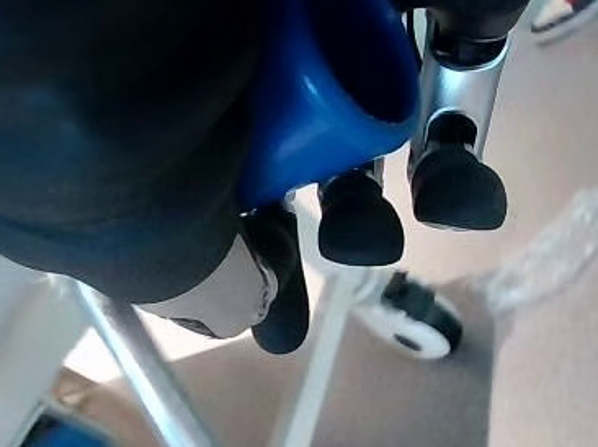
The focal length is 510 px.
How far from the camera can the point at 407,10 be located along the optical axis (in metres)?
0.100

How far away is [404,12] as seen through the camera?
9.9 centimetres

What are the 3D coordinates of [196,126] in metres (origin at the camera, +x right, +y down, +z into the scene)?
(-0.014, -0.013, 0.070)

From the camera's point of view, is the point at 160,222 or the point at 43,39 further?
the point at 160,222

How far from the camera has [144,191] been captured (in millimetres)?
70

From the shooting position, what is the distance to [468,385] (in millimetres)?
546

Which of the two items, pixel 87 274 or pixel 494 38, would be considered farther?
pixel 494 38

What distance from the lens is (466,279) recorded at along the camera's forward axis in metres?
0.618

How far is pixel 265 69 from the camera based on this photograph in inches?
3.26

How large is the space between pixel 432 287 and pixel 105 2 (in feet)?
2.061

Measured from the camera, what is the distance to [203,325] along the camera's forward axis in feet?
0.407

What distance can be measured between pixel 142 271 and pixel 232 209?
0.019 m

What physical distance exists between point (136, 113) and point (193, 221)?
0.023m

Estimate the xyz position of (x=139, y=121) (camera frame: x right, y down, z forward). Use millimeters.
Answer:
(-19, -12, 62)

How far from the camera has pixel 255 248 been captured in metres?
0.121

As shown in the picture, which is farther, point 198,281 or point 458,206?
point 458,206

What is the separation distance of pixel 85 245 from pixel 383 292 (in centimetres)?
50.5
